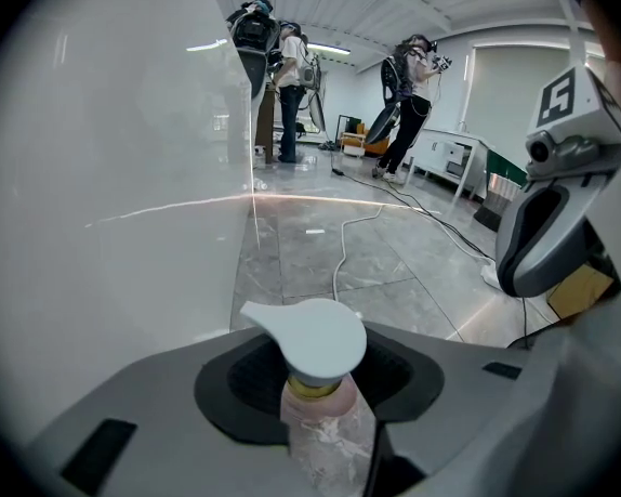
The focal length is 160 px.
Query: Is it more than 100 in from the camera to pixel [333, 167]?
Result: nope
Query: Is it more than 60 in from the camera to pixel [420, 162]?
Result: yep
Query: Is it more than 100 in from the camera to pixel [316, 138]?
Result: yep
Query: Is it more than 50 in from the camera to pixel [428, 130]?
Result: yep
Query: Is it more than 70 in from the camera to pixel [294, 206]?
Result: nope
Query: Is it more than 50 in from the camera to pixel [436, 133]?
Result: yep
